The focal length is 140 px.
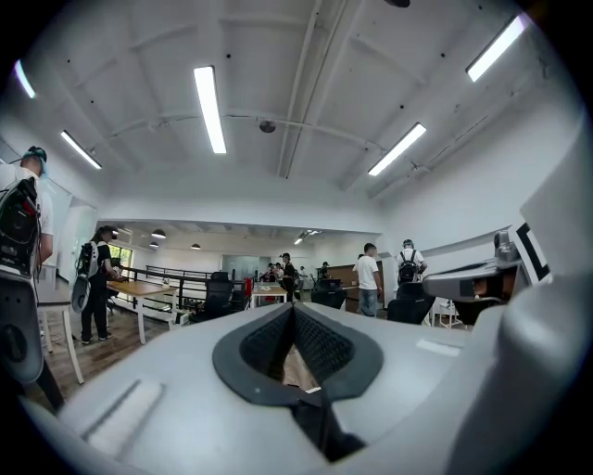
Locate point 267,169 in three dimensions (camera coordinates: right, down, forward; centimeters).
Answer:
(-68.5, -169.9, 334.9)

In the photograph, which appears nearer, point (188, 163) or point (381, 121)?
point (381, 121)

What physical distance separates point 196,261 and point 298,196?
4.73m

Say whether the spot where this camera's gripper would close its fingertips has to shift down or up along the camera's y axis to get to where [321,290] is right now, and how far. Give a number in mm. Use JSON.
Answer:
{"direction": "down", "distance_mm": 710}

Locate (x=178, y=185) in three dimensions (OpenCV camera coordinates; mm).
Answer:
(-2792, -1221, 2697)

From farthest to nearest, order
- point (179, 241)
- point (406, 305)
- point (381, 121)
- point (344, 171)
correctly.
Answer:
point (179, 241)
point (344, 171)
point (381, 121)
point (406, 305)

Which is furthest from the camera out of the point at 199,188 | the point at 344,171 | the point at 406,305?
the point at 344,171

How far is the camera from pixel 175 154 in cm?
252.4

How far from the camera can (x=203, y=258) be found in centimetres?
499.3

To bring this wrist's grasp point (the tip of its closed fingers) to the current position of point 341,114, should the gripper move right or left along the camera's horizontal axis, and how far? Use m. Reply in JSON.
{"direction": "right", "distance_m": 0.798}

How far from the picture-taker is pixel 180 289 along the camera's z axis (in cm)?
225.0

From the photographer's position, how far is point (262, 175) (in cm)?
327.6

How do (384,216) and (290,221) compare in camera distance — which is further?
(384,216)

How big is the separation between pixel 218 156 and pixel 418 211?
16.475 ft

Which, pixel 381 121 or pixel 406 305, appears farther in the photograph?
pixel 381 121

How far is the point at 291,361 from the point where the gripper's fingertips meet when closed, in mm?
2137

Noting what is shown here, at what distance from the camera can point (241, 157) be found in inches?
115.14

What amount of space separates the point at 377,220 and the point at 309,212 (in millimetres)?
2129

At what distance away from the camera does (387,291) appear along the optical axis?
3.33 meters

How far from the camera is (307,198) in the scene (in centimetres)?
341.1

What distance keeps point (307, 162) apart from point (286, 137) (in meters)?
0.88

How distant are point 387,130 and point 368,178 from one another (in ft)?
4.78

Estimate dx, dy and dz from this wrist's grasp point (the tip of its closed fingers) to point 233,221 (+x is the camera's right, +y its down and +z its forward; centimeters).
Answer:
(-131.3, -36.0, 272.9)

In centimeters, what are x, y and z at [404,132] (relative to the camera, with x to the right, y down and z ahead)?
(215.2, -202.0, 192.2)

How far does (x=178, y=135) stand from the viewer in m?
2.06

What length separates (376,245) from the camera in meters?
3.83

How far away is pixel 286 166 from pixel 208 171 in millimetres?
1960
